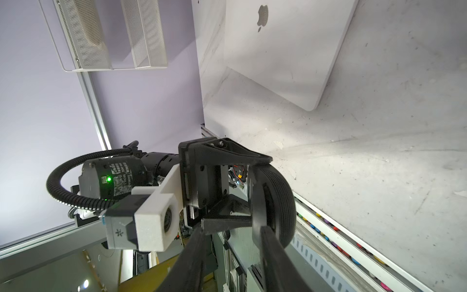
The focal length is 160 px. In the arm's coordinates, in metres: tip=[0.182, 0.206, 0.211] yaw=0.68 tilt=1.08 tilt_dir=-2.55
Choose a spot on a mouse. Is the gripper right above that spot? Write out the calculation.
Mouse: pixel (274, 200)
Where the gripper would land: (391, 157)
Offset right in the image: about -0.014 m
Offset up in the image: about -0.004 m
Image right, in the arm's axes = (cos(yaw), sin(yaw)) = (cos(0.68), sin(0.68)) = (0.778, 0.629)
Image up, in the arm's axes = (-sin(yaw), cos(yaw)) = (-0.629, 0.778)
Move = offset right * image right + offset up * image up = -0.014 * (0.778, 0.629) + (-0.004) * (-0.629, 0.778) = (-0.008, -0.012) m
Target = tip + move = (0.182, 0.206) + (-0.008, -0.012) = (0.174, 0.194) m
Distance to move = sqrt((-0.008)^2 + (-0.012)^2) = 0.014 m
Lined up (within 0.02 m)? 0.014 < 0.02, so yes
